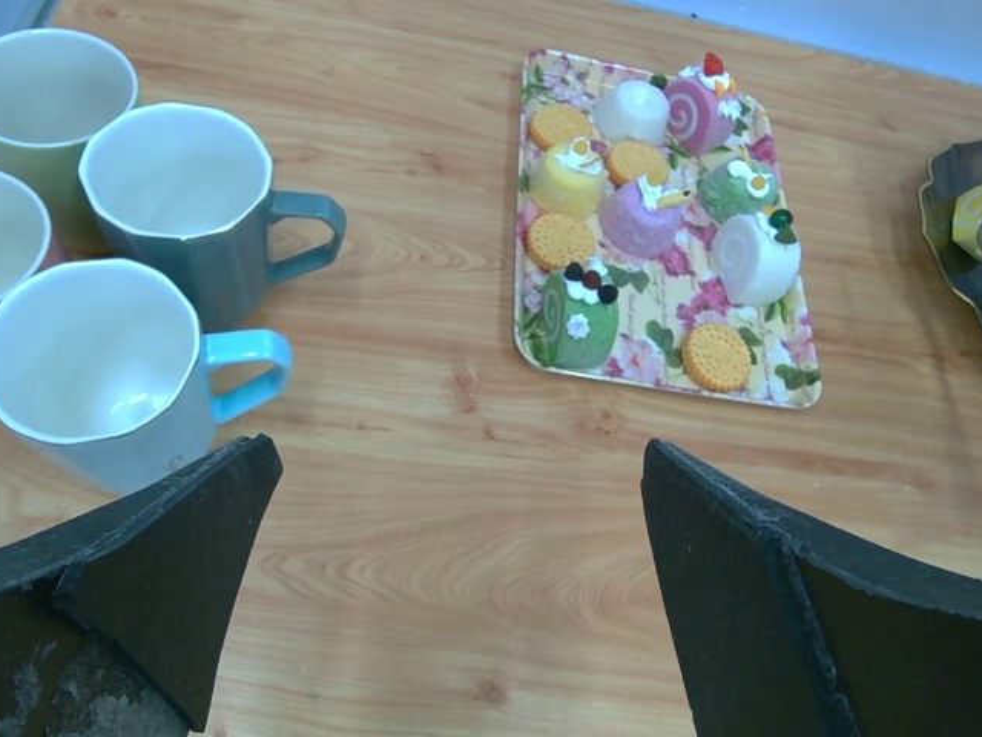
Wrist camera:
For moving the floral tray at pixel (672, 298) to the yellow cake at pixel (568, 175), state the direction in the image: up or down.

Up

Is the purple cake at pixel (642, 211) at a distance of more than 30 cm from the gripper's fingertips, in a straight line? (Y/N)

Y

Quick one: is the floral tray at pixel (672, 298) right or left of the gripper in the frame?

Right

gripper needs to line up with the yellow cake at pixel (568, 175). which way should it move sideways, left or right?

Right

